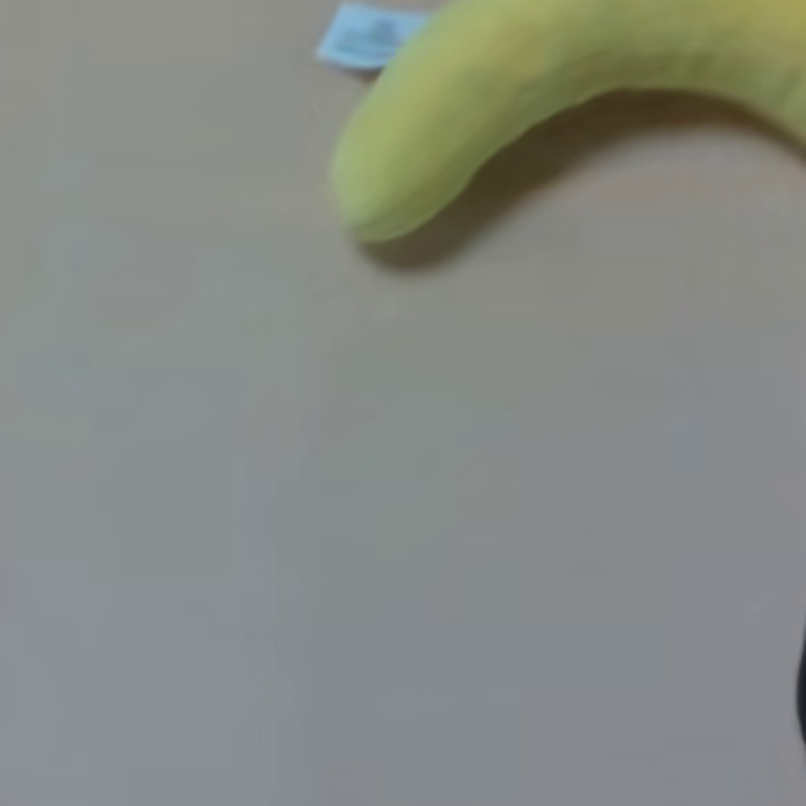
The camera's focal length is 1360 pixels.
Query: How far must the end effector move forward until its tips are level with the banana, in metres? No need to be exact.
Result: 0.27 meters or so.
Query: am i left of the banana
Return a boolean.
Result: True
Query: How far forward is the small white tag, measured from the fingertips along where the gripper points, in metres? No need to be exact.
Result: I'd say 0.32 meters.
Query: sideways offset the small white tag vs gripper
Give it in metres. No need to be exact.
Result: My estimate is 0.04 meters right.
